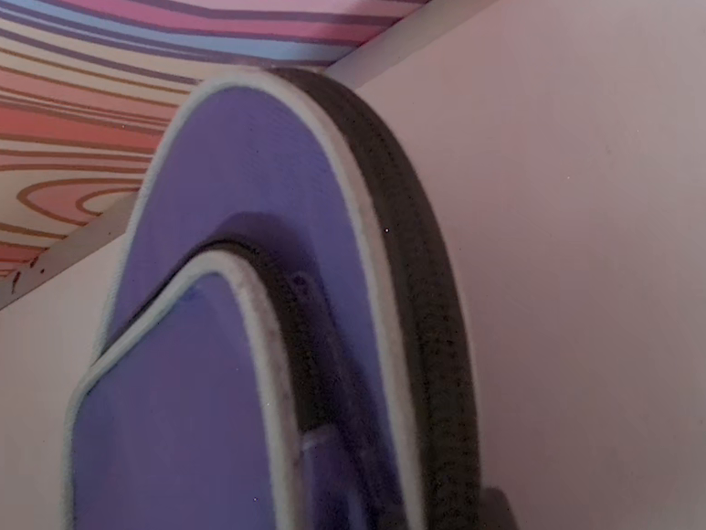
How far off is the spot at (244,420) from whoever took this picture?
Approximately 4.6 in
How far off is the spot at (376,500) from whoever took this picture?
Approximately 3.6 in
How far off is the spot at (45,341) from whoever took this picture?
Approximately 13.1 in
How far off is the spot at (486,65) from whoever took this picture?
Approximately 7.8 in
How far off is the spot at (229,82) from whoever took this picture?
Approximately 4.9 in
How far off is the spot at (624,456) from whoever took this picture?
Approximately 5.6 in
